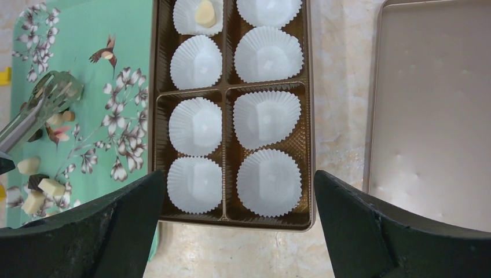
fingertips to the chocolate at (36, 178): 17.3 in.
